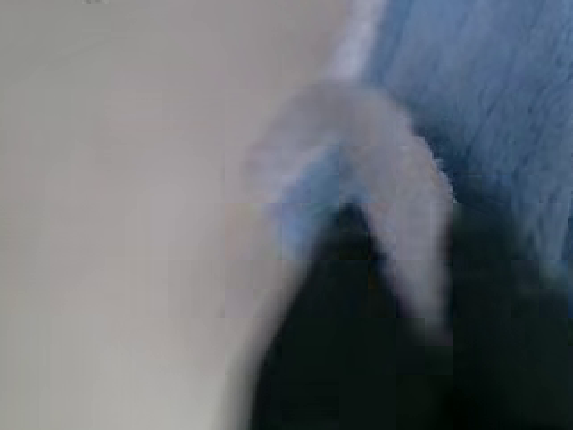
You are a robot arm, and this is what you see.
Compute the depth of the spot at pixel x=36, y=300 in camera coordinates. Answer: Maybe 12.1 centimeters.
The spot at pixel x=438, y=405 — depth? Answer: Maybe 6.0 centimeters.
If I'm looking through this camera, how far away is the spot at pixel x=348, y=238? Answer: About 6.9 centimeters from the camera.
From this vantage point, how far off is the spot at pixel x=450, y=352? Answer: The depth is 6.1 centimeters.
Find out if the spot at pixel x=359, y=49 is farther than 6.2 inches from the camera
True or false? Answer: false
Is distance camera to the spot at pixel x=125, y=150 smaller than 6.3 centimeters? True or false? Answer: false
